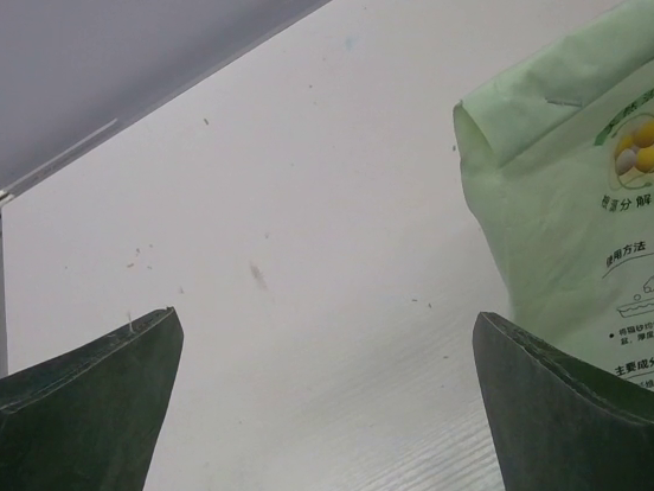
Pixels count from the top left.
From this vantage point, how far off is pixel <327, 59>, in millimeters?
About 530 millimeters
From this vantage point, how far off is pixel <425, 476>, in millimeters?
About 320 millimeters
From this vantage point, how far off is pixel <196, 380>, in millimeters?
About 414 millimeters
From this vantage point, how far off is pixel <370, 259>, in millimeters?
About 407 millimeters
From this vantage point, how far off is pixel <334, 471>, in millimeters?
About 342 millimeters
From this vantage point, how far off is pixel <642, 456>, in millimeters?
About 62 millimeters
